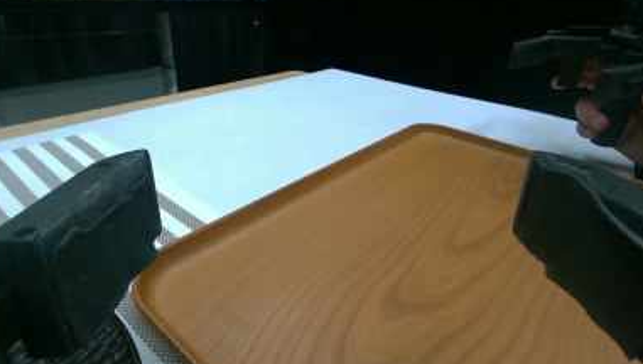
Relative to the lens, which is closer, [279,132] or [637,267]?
[637,267]

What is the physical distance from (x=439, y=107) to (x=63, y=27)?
140.9 centimetres

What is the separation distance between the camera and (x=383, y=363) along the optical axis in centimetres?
17.1

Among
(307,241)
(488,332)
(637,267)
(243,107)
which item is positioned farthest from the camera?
(243,107)

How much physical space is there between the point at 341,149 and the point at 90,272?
0.34 meters

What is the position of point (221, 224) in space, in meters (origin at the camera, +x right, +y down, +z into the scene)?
(-0.066, 0.028, 0.240)

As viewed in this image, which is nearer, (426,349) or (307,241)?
(426,349)

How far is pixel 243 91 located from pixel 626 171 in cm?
49.7

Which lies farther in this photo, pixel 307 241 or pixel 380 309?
pixel 307 241

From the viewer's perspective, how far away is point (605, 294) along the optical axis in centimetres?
6.8

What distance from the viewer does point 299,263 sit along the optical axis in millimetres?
225

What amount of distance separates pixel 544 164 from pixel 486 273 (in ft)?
0.56

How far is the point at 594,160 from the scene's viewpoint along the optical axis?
0.42 metres

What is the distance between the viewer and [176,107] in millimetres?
477

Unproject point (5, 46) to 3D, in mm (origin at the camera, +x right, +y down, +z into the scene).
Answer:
(-1072, -461, 1196)

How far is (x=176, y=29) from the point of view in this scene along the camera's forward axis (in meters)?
1.55

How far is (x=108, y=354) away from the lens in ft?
0.49

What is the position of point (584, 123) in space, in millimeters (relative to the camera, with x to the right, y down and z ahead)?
(269, -60, 380)

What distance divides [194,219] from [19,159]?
197 millimetres

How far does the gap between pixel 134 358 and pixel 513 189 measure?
0.32 metres

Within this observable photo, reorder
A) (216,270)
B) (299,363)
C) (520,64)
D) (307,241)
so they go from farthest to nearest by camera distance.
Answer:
1. (520,64)
2. (307,241)
3. (216,270)
4. (299,363)

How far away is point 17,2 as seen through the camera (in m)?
0.86

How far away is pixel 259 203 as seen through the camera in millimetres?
264
